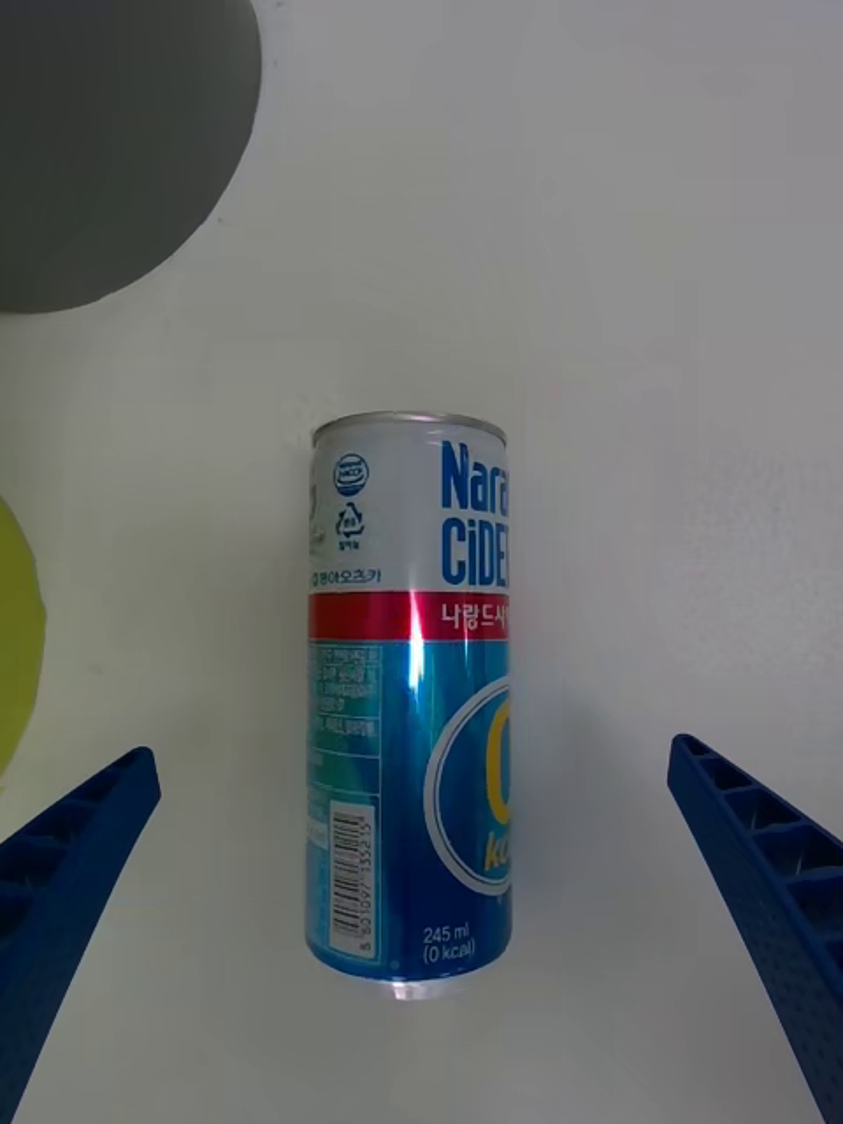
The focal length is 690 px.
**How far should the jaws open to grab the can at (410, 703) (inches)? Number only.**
1.9

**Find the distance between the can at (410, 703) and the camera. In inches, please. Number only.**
6.1

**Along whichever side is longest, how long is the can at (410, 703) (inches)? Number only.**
5.0

